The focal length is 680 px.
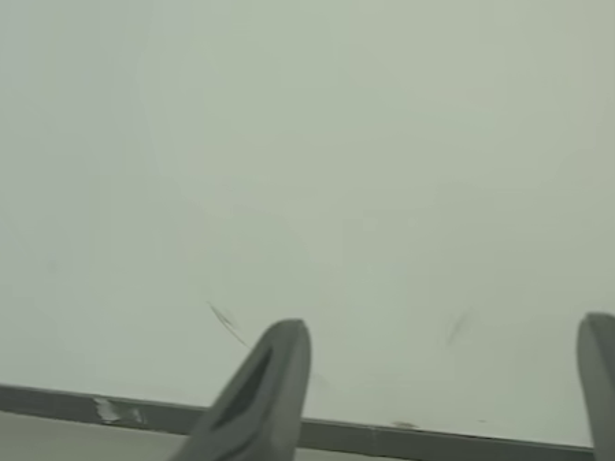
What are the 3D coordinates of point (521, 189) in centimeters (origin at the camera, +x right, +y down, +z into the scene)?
(17.8, -3.5, 54.9)

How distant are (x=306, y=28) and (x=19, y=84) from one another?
0.962 ft

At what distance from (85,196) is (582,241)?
0.48 m

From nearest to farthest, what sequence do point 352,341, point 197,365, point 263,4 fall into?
point 263,4 → point 352,341 → point 197,365

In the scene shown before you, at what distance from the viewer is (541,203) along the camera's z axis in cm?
54.7

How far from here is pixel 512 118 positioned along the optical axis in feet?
1.72

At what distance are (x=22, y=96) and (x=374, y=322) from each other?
0.39 m

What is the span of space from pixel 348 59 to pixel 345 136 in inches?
2.50

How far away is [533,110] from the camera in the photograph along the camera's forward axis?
516 millimetres

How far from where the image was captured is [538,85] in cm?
50.6

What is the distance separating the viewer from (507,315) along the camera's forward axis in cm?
60.8

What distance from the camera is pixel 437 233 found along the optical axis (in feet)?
1.96

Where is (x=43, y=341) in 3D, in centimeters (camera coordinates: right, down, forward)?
(-31.2, 13.5, 85.5)

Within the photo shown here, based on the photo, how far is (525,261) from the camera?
57.7 cm

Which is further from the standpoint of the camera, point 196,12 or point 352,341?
point 352,341

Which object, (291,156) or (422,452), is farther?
(422,452)

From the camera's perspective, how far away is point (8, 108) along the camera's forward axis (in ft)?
2.31

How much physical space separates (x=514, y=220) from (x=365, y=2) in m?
0.21

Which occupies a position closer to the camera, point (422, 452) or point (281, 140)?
point (281, 140)

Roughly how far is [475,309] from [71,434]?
555 mm

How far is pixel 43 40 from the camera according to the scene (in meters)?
0.65

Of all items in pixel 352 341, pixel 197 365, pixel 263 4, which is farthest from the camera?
pixel 197 365

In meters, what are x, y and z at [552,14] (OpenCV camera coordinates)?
(0.175, -0.154, 0.480)
